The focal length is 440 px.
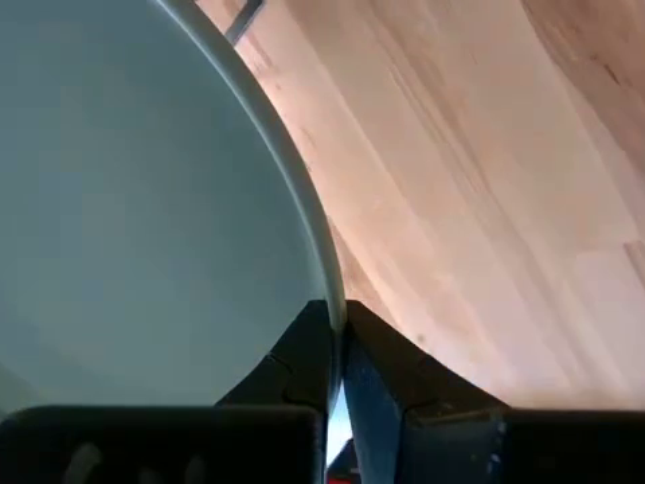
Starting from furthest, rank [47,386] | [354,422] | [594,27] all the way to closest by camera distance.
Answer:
1. [594,27]
2. [47,386]
3. [354,422]

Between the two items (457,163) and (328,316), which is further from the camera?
(457,163)

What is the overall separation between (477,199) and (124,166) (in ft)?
0.84

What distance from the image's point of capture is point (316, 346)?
0.08 m

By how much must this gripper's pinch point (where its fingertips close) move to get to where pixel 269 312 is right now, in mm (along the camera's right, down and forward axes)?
(-18, -1, 5)

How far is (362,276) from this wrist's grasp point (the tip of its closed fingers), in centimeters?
32.7

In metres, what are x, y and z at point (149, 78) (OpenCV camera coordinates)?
(-0.038, -0.035, 0.092)

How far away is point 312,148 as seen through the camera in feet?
1.26

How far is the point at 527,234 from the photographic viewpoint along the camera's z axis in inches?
11.90

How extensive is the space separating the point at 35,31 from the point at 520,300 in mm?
333

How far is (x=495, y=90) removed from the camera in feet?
0.88

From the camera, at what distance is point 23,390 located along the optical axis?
15.8 centimetres

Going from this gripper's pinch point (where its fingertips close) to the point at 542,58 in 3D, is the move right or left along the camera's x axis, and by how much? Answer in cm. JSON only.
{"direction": "right", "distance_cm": 11.6}

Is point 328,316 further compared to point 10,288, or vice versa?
point 10,288

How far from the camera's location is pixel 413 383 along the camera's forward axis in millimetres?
66

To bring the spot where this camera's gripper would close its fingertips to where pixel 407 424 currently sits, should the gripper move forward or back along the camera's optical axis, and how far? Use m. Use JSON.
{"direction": "back", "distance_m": 0.050}

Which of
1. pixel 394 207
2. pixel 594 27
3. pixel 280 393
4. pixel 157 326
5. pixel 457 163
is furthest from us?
pixel 394 207

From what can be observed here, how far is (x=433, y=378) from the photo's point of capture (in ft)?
0.22

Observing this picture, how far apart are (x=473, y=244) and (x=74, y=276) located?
0.905 feet

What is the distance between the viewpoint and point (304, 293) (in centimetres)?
10.5

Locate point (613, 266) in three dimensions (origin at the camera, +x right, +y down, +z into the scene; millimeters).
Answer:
(181, 16, 278)

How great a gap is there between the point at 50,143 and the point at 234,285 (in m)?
0.07

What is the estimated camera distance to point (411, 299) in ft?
1.34

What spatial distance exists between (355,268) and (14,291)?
0.32 m

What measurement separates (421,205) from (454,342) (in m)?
0.14

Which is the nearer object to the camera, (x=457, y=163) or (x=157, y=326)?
(x=157, y=326)

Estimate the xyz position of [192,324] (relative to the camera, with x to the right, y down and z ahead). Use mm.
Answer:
(-40, 25, 130)
